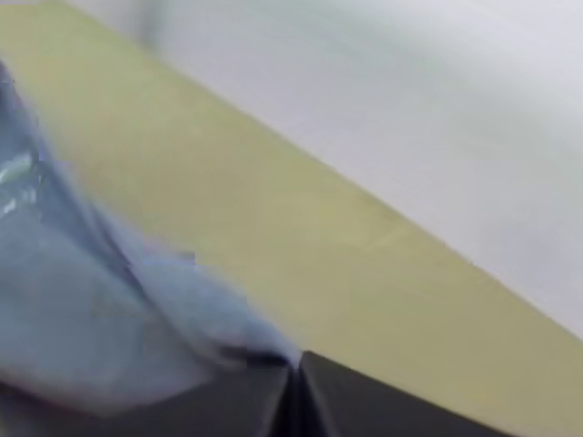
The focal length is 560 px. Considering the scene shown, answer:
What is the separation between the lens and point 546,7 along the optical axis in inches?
17.39

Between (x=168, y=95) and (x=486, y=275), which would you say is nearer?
(x=486, y=275)

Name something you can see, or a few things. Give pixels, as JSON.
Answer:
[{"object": "t-shirt", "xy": [57, 319]}]

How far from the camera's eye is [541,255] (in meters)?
0.53

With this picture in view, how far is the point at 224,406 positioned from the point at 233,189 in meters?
0.42

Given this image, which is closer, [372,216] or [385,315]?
[385,315]

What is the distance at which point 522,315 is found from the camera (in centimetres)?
44.9

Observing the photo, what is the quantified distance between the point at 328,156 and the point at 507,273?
0.25m

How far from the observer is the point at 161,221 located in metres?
0.43

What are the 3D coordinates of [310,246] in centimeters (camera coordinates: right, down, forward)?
(1.6, 2.2, 45.4)

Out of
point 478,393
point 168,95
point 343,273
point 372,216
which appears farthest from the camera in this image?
point 168,95

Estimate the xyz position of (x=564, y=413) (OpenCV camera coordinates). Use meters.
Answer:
(0.209, 0.150, 0.374)

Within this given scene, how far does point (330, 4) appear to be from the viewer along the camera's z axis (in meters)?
0.57

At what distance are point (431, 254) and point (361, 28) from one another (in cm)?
25.2

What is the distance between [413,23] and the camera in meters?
0.53

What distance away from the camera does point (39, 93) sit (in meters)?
0.53

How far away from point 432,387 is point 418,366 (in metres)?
0.02

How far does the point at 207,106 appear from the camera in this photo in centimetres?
58.7
